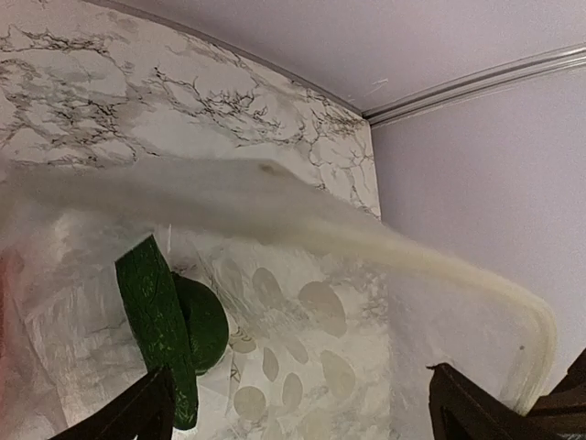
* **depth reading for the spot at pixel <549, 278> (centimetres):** 40.8
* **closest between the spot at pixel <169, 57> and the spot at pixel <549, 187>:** spot at pixel <169, 57>
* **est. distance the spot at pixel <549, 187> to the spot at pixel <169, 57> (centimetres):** 62.0
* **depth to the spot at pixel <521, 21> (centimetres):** 32.4
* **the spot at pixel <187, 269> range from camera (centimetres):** 30.5
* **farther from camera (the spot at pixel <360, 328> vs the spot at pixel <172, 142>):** spot at pixel <360, 328>
